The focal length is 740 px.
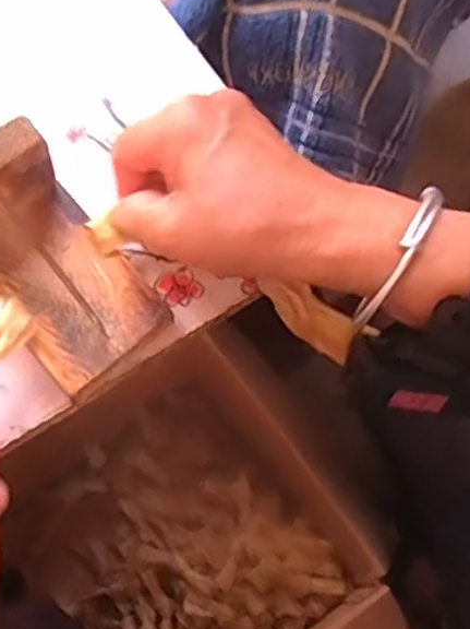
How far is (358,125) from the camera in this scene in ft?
1.666

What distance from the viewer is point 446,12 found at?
1.738 ft

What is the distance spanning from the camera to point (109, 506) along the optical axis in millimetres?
740

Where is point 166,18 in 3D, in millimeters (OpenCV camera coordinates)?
(-40, -160, 414)

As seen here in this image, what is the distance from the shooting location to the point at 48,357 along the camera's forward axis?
327mm

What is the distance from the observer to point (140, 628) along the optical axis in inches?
26.59

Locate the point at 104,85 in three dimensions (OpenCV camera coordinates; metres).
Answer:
(-0.072, -0.121, 0.399)

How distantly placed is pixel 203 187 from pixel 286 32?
196 millimetres

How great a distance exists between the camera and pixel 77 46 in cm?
40.9

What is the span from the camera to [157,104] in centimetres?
40.0

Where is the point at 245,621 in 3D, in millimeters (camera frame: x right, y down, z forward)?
(8, 276, 656)

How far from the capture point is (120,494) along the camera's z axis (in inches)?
28.84

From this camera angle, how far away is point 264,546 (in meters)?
0.662
